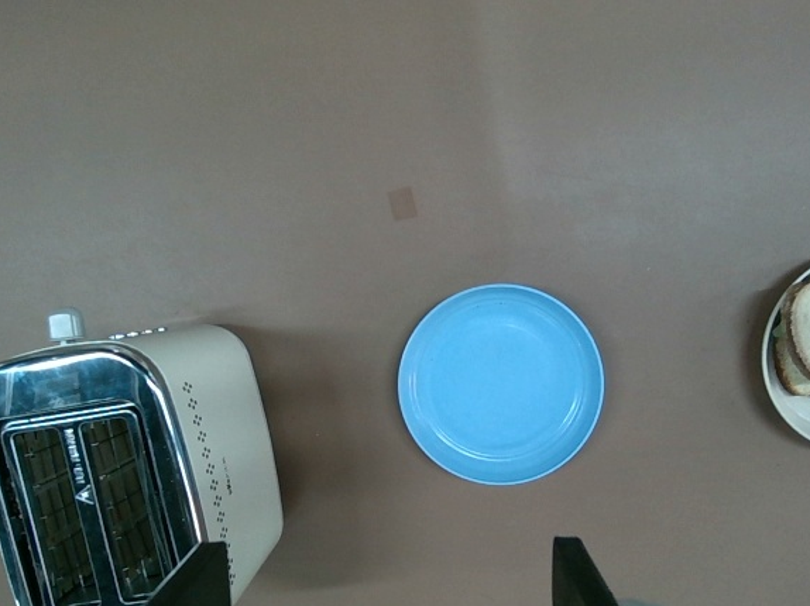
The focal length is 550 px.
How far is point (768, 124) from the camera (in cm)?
51.5
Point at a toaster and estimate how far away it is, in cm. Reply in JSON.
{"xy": [124, 454], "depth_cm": 41.5}
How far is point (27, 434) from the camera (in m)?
0.393
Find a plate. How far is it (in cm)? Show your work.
Position in the image: (501, 367)
Endpoints: (398, 384), (603, 384)
Size in the image = 603 − 398 = 205 px
Actual size ≈ 20.0 cm
Distance = focal length × actual size ÷ size in the image = 550 × 20.0 ÷ 205 = 53.7 cm
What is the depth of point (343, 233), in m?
0.544
